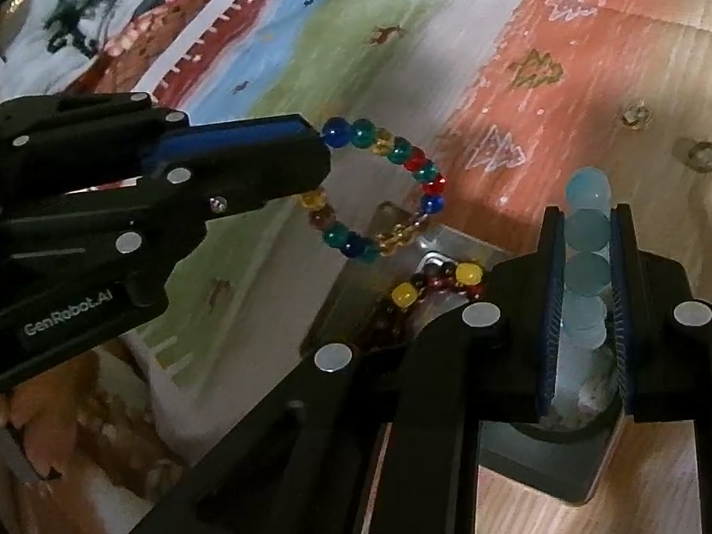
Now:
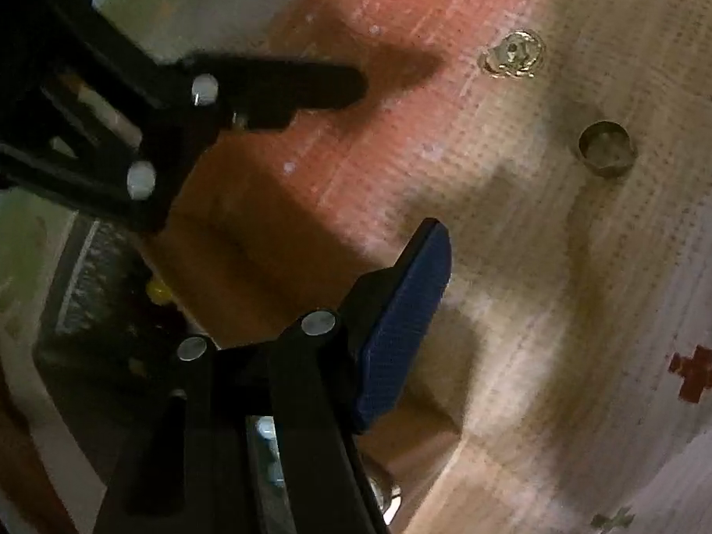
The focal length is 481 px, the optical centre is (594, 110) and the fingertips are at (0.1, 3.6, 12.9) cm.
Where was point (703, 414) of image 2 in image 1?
out of view
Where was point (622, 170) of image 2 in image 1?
out of view
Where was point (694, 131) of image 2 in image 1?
out of view
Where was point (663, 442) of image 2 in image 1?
out of view
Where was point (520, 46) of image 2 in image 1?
[640, 110]
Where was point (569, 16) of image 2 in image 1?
[663, 90]
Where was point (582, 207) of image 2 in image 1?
[696, 191]
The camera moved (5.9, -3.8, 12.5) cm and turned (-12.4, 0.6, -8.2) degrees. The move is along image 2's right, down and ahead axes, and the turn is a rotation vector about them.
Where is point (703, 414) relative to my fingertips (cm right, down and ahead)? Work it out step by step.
In image 1: out of view, so can't triangulate
Estimated depth ≈ 12.9 cm
Right of the camera ≈ 3.5 cm
Down from the camera ≈ 9.8 cm
From the fingertips = (right, down, depth) - fingertips = (3.5, 9.8, 12.9) - (0.1, 3.6, 12.9) = (3.4, 6.2, 0.0) cm
Between the fingers? no
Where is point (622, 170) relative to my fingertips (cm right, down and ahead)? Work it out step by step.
In image 1: out of view, so can't triangulate
Estimated depth ≈ 16.7 cm
Right of the camera = (x - centre x) * depth / focal length = (622 - 594) * 16.7 / 481 = 1.0 cm
Down from the camera = (y - centre y) * depth / focal length = (170 - 110) * 16.7 / 481 = 2.1 cm
From the fingertips = (right, down, depth) - fingertips = (1.0, 2.1, 16.7) - (0.1, 3.6, 12.9) = (0.9, -1.5, 3.8) cm
Between the fingers? no
